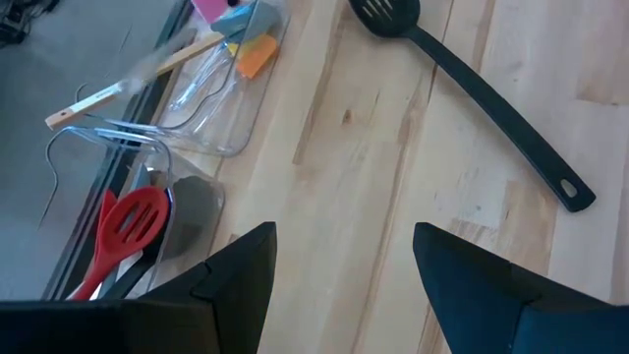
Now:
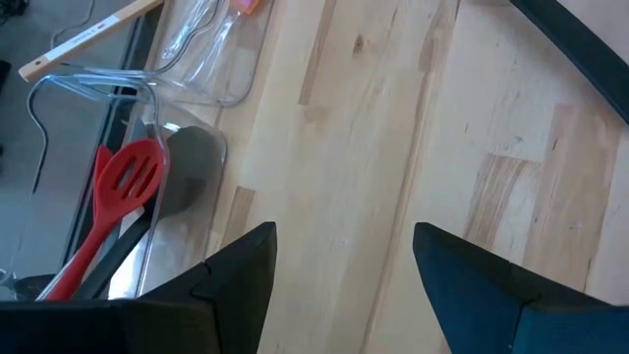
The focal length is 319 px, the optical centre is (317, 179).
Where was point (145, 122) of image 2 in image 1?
[148, 168]
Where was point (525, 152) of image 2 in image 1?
[483, 219]
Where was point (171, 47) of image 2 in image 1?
[178, 101]
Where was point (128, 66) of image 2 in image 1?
[136, 116]
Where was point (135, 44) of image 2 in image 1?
[145, 97]
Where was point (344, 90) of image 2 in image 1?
[333, 155]
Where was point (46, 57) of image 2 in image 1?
[71, 109]
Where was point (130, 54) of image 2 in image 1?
[139, 105]
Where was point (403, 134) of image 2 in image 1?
[382, 197]
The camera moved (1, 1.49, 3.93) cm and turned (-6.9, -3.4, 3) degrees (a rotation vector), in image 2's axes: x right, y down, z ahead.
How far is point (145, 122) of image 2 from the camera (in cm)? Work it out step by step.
Match in image 1: (148, 168)
Lens distortion: small
Corrected for the turn = (148, 168) rotated by (6.9, 3.4, -3) degrees = (169, 138)
Parallax in x = 169 − 145 = 24 px
Pixels from centre = 169 − 317 = -148 px
Depth = (focal length × move right − pixels from centre × move ahead) ÷ parallax = (319 × 1 − (-148) × 3.93) ÷ 24 = (319 − (-581.64)) ÷ 24 = 900.64 ÷ 24 = 37.5 cm
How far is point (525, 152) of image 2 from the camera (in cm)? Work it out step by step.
Match in image 1: (483, 219)
Lens distortion: small
Corrected for the turn = (483, 219) rotated by (6.9, 3.4, -3) degrees = (508, 172)
Parallax in y = 172 − 152 = 20 px
Pixels from centre = 172 − 179 = -7 px
Depth = (focal length × move down − pixels from centre × move ahead) ÷ parallax = (319 × 1.49 − (-7) × 3.93) ÷ 20 = (475.31 − (-27.51)) ÷ 20 = 502.82 ÷ 20 = 25.1 cm
